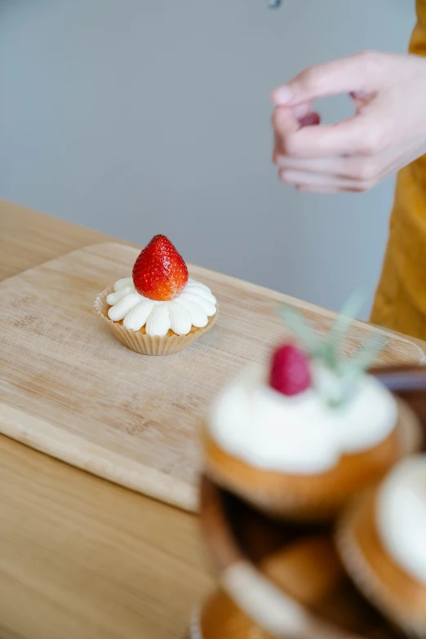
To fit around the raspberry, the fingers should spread 17 mm.
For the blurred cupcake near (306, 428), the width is 65 mm.
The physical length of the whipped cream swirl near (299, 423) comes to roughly 61 mm.
